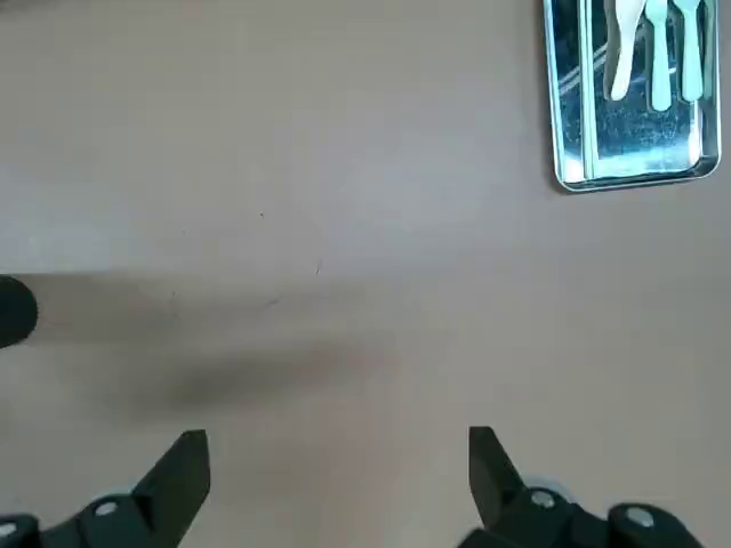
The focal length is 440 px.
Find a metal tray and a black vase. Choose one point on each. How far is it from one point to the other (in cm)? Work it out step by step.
Metal tray: at (610, 143), depth ≈ 54.8 cm
Black vase: at (18, 307), depth ≈ 54.1 cm
Gap across the image ≈ 76.2 cm
Depth gap = 54.8 − 54.1 = 0.7 cm
Straight-line distance = √(gap across the image² + depth gap²) = √(76.2² + 0.7²) = 76.2 cm
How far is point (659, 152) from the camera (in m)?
0.549
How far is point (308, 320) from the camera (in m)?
0.575
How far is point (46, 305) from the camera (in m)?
0.573
